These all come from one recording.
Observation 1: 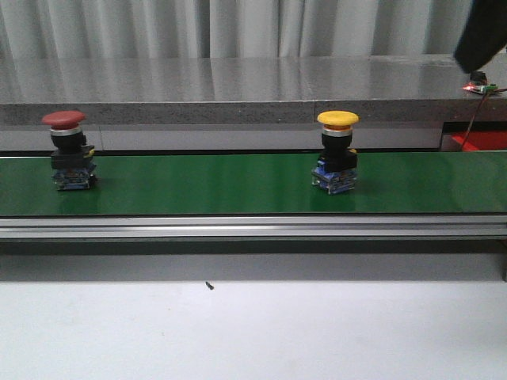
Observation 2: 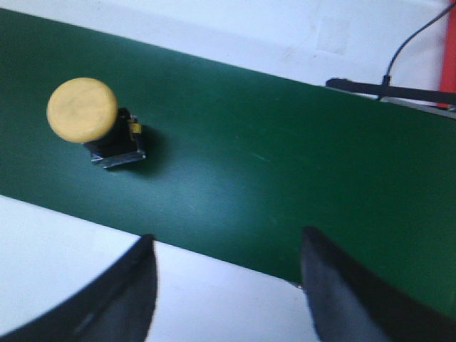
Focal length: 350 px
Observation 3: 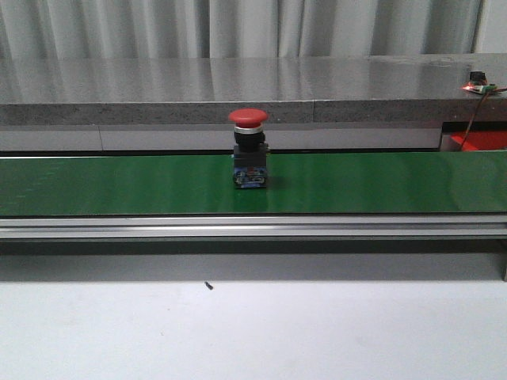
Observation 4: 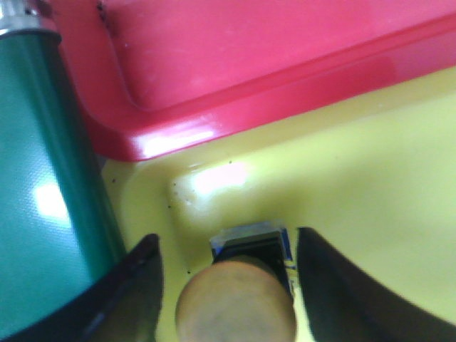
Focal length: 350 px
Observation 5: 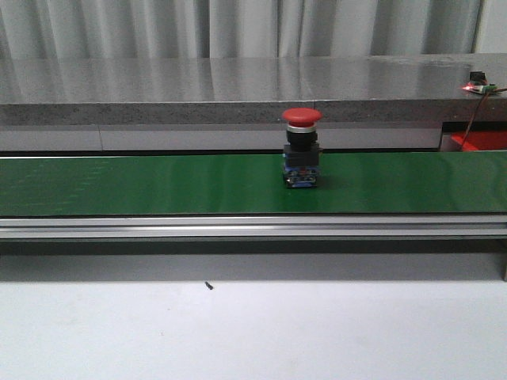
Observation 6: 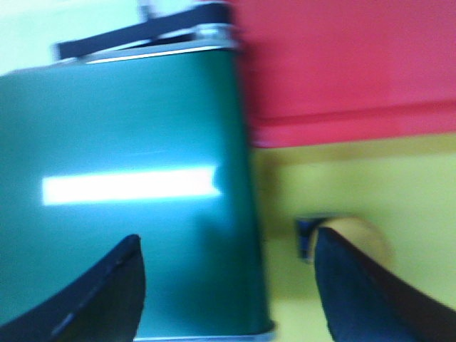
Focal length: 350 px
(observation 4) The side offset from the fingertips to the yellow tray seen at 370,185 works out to seven centimetres right.
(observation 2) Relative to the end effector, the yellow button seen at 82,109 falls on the left.
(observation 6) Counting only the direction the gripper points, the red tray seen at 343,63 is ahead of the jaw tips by sixteen centimetres.
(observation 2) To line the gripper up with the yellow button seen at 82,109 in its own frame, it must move three centimetres up.
